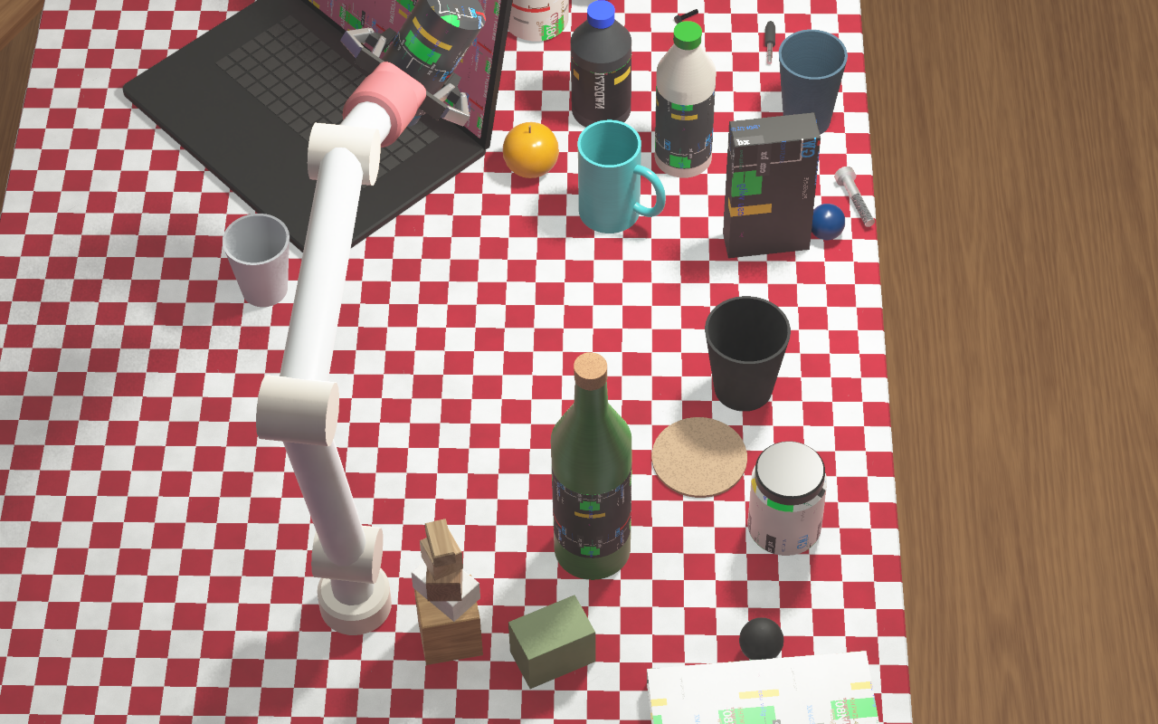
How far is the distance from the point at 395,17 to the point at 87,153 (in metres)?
0.378

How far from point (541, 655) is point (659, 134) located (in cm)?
66.5

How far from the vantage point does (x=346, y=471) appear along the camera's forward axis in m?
2.517

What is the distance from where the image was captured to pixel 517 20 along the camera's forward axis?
2850 millimetres

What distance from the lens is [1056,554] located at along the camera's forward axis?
3.170m

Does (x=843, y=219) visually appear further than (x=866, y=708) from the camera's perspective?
Yes

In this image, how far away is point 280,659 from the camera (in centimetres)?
238.7

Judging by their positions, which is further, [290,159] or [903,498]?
[903,498]

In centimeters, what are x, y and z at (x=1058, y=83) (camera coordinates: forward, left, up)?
(366.1, -70.9, 41.1)

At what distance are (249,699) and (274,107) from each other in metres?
0.752

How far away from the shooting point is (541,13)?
2.834 meters

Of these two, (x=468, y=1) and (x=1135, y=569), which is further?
(x=1135, y=569)

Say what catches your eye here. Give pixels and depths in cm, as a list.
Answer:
- mug (612,177): 262.9 cm
- cup (259,257): 265.5 cm

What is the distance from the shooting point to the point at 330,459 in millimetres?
2108

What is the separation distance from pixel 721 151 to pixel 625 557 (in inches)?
21.81

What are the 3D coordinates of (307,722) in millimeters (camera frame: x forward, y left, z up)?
(2345, 257, -341)

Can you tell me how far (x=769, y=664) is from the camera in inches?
92.43

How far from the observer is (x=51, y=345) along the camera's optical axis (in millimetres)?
2618
